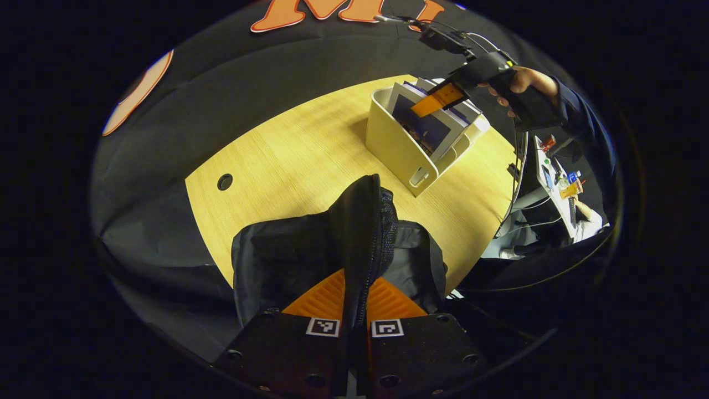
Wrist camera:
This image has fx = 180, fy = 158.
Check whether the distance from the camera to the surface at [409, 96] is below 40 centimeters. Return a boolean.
True
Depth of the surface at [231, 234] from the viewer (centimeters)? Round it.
37 centimeters.
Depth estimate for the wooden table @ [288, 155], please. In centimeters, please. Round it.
45 centimeters.
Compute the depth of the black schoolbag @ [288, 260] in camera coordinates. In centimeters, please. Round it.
31 centimeters.
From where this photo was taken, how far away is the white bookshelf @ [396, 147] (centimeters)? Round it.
36 centimeters.
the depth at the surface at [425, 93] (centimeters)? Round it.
25 centimeters.
